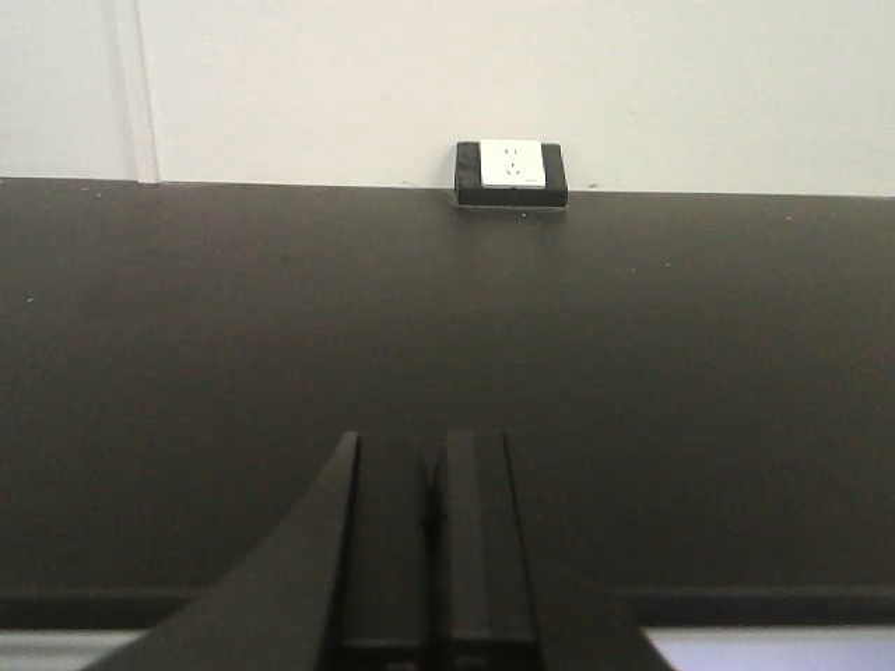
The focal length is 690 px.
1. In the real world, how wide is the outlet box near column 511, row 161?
8.4 centimetres
